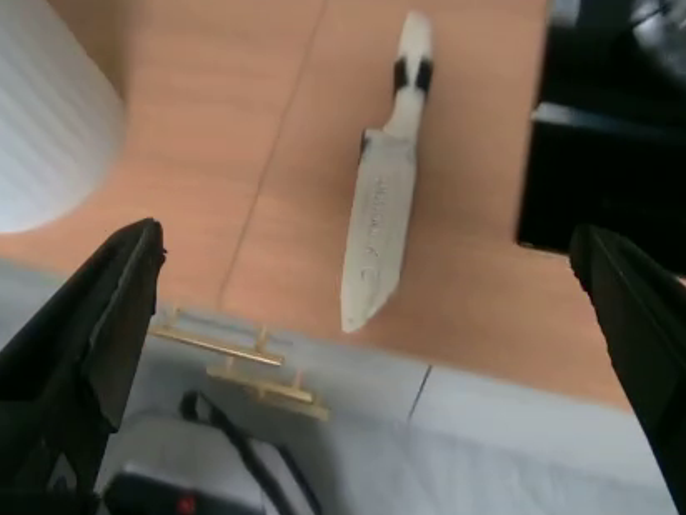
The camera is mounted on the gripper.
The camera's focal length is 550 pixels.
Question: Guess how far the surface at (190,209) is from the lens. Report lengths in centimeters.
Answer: 42.8 centimeters

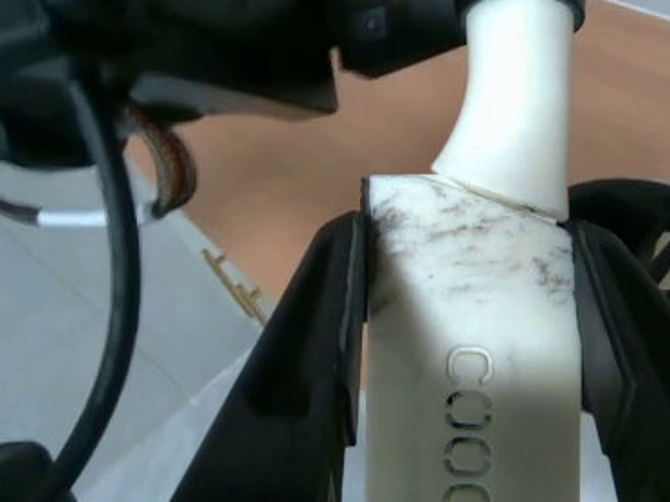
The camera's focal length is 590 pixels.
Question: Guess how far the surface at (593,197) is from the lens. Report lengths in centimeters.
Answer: 31.6 centimeters

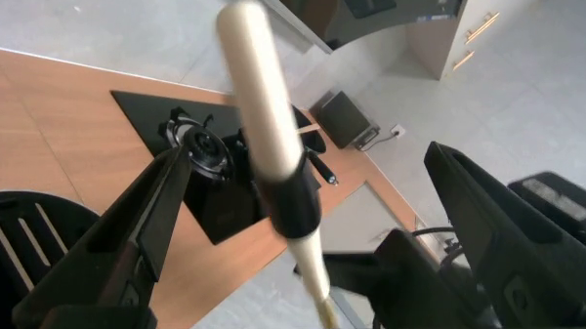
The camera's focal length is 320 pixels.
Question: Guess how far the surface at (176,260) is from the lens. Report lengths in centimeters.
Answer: 51.4 centimeters

